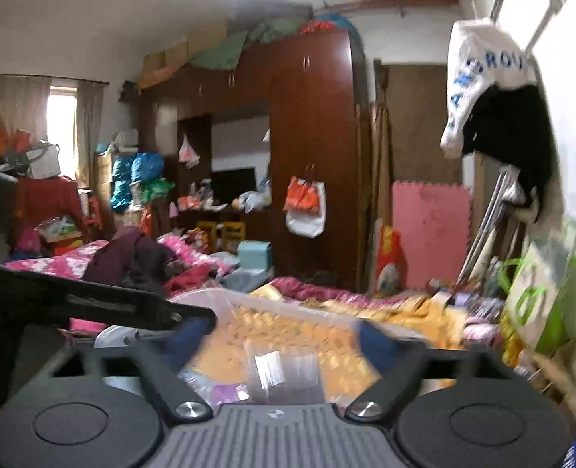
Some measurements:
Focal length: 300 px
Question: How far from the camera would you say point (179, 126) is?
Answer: Roughly 2.97 m.

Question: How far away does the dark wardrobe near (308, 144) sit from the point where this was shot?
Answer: Roughly 2.36 m.

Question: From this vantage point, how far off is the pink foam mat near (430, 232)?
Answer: Roughly 2.38 m.

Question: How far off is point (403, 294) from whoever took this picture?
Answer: Roughly 2.43 m.

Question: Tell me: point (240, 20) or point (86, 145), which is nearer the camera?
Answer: Point (240, 20).

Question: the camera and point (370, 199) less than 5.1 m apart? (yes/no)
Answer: Yes.

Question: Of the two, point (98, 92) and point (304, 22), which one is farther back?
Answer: Point (98, 92).

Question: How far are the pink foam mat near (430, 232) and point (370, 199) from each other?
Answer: Roughly 0.60 m.

